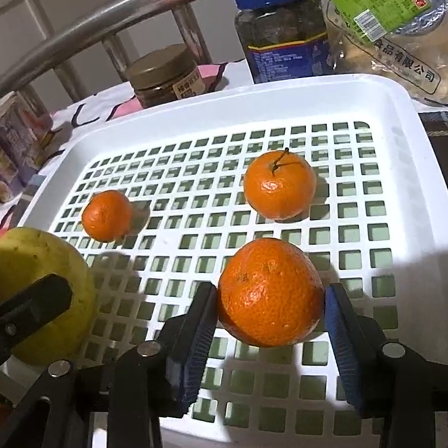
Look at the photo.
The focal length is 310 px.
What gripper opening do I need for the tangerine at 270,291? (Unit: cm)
4.0cm
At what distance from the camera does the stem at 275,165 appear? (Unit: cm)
15.9cm
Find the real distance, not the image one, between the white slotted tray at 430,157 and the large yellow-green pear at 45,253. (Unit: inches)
8.1in
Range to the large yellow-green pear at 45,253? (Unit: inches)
4.9in
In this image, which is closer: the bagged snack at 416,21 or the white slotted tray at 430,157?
The white slotted tray
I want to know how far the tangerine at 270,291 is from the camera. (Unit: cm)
10.5cm
